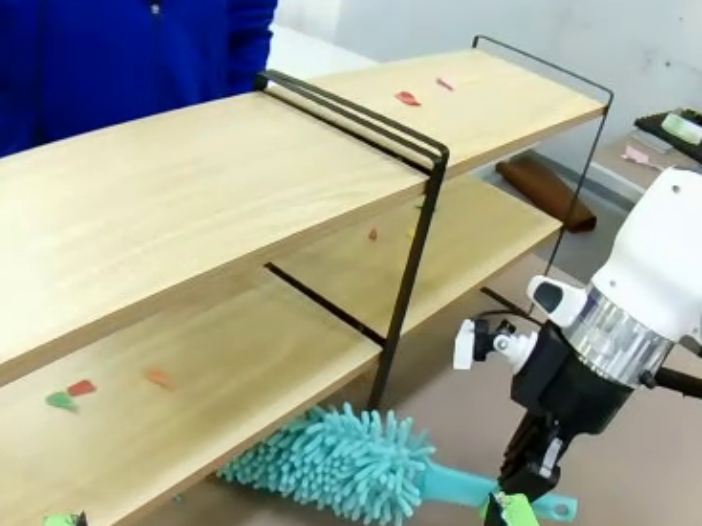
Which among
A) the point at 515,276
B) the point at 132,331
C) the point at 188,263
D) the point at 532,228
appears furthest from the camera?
the point at 515,276

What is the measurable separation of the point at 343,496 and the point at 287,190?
29.1 centimetres

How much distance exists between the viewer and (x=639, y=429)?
2.805ft

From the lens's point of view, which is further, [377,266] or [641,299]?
[377,266]

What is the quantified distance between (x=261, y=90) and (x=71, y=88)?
0.301 metres

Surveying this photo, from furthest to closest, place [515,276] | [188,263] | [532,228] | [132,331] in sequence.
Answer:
[515,276] > [532,228] > [132,331] > [188,263]

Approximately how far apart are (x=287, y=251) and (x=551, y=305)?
0.251 m

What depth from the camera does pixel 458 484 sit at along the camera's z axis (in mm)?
599

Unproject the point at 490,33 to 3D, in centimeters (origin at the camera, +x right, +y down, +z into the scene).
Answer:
(66.0, -107.9, 309.6)

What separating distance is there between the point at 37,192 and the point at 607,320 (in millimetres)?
427

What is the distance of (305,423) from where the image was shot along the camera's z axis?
0.629 meters

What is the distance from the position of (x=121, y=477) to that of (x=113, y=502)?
0.023m

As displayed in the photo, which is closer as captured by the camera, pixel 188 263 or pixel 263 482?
pixel 188 263

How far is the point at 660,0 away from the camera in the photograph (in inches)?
119.77

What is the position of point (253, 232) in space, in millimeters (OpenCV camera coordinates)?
(-60, -19, 426)

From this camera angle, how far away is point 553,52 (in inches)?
137.13

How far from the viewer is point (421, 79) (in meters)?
0.743

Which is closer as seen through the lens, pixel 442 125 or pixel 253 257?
pixel 253 257

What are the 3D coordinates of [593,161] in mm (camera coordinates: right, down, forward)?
(683, -295, 1865)

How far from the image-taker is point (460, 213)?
889 mm

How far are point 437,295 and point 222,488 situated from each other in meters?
0.299

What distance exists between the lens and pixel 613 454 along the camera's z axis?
80.7cm

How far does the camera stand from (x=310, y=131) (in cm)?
56.6
